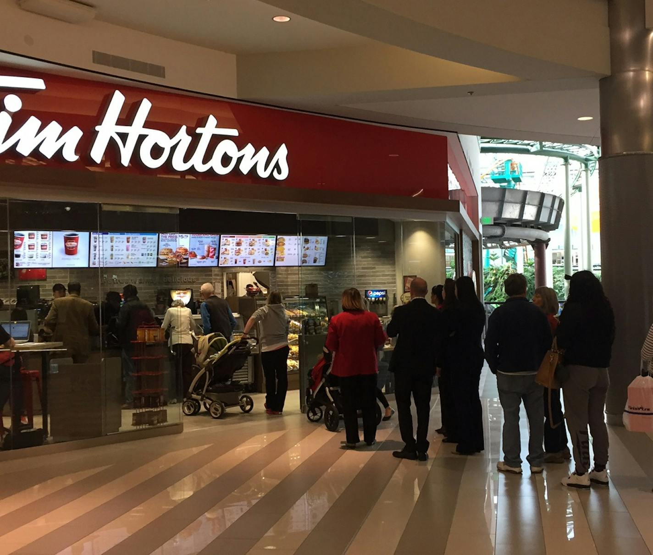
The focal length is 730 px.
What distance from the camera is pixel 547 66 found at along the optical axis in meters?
7.23

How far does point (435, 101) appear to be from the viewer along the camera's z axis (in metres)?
9.16

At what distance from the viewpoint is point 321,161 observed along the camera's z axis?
30.8 ft

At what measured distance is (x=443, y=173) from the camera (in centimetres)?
1095

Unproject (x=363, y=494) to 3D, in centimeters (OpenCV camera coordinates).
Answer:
(27, 157, 532)

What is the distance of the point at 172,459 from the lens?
261 inches

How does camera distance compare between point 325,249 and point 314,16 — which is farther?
point 325,249

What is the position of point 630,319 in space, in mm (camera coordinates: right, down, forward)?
(3123, 434, 7535)

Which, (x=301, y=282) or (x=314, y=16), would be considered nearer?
(x=314, y=16)

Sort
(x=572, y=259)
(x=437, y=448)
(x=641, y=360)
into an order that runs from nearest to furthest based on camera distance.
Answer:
(x=641, y=360), (x=437, y=448), (x=572, y=259)

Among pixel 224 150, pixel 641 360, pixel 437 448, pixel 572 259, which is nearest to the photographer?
pixel 641 360

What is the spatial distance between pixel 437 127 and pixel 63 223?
226 inches

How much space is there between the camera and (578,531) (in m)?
4.37

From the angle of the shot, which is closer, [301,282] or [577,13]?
[577,13]

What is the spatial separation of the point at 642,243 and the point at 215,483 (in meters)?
4.88

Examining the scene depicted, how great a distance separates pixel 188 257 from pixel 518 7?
6047 mm

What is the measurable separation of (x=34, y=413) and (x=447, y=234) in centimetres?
652

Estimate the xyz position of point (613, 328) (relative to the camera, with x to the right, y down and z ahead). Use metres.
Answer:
(2.09, 0.37, 5.34)

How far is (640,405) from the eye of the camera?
16.6 feet

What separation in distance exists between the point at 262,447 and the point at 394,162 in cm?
479

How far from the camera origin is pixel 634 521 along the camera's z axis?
455cm

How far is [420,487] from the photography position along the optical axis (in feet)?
17.9

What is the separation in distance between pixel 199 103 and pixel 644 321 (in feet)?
17.6
